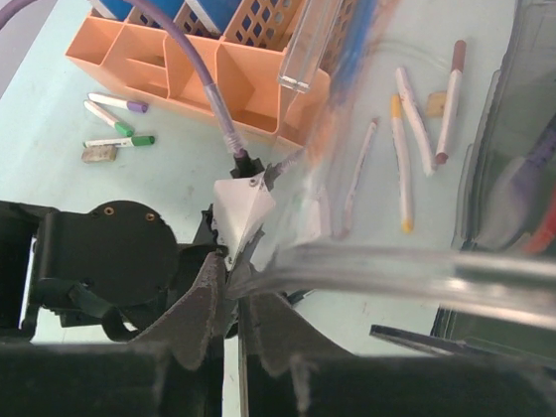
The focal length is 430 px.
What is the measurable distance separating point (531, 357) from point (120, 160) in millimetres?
496

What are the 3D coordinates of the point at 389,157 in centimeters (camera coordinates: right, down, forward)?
(10.5, -4.9, 42.0)

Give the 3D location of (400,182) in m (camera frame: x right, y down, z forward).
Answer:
(0.112, -0.024, 0.408)

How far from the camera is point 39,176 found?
62.2cm

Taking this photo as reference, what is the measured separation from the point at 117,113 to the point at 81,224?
409 mm

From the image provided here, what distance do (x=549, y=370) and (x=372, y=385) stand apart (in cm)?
36.4

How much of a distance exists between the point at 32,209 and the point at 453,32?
0.41 meters

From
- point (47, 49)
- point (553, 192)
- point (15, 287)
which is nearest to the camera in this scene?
point (15, 287)

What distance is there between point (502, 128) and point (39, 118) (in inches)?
25.78

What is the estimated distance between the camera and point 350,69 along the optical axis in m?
0.47

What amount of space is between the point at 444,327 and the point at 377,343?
5.6cm

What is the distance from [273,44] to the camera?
0.51m

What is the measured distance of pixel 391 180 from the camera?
41.2 centimetres

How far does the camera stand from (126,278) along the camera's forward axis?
231mm

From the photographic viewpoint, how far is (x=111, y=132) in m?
0.59

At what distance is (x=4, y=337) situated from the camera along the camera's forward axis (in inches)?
9.03

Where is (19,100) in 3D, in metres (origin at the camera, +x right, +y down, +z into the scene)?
(-0.454, -0.189, 0.709)

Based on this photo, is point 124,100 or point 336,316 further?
point 124,100

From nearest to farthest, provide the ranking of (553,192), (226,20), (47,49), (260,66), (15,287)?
(15,287), (553,192), (260,66), (226,20), (47,49)

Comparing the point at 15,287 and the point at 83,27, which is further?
the point at 83,27

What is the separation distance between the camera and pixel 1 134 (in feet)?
2.29

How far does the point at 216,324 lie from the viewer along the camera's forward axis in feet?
0.29

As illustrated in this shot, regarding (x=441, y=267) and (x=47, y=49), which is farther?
(x=47, y=49)
